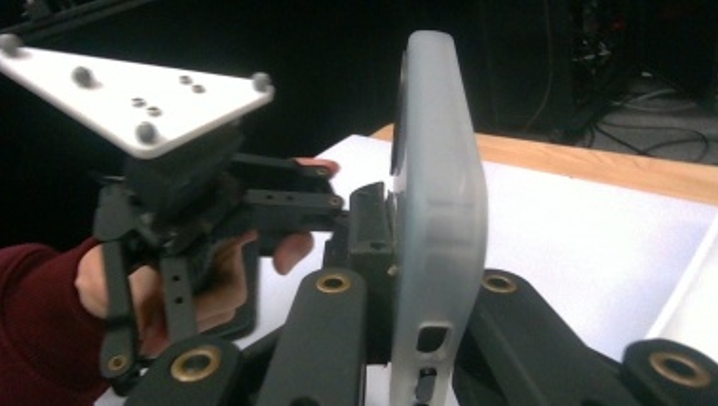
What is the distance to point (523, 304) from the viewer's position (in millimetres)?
71

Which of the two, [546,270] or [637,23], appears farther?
[637,23]

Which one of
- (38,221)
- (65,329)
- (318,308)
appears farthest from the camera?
(38,221)

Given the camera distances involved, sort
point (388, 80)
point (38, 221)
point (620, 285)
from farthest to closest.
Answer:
point (388, 80) → point (38, 221) → point (620, 285)

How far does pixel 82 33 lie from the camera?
962 millimetres

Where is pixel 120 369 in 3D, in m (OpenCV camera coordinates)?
(-0.084, 0.058, 0.143)

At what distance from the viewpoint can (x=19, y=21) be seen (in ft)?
3.295

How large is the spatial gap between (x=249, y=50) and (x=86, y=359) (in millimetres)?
1142

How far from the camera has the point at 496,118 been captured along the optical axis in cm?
172.4

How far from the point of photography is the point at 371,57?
1.548m

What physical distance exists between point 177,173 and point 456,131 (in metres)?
0.121

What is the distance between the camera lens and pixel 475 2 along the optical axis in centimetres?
149.0

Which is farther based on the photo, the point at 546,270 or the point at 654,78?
the point at 654,78

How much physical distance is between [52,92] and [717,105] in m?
2.125

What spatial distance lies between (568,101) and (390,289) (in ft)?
5.738

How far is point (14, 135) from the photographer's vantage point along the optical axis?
92.2cm

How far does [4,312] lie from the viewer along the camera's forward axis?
233 millimetres

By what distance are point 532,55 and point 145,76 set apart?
158.7 centimetres

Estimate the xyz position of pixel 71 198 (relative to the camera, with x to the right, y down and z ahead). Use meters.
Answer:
(-0.733, -0.012, 1.029)

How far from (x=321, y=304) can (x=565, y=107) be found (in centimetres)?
176.0

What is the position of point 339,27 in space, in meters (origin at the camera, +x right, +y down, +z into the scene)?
(-0.069, -0.610, 1.415)

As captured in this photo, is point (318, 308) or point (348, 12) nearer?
point (318, 308)

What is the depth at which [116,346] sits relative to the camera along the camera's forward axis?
147 millimetres
